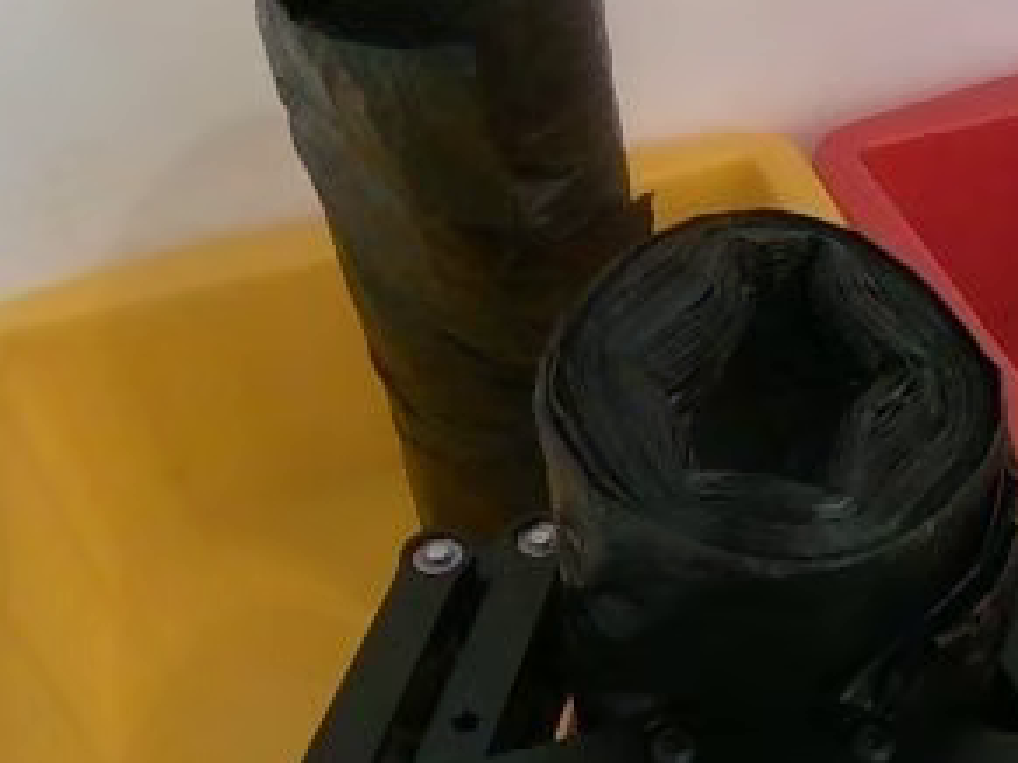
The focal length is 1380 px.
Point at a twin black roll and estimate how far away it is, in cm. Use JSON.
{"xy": [439, 131], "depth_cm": 17.9}
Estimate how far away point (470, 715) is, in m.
0.132
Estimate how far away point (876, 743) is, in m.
0.116
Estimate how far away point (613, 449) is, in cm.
12.0
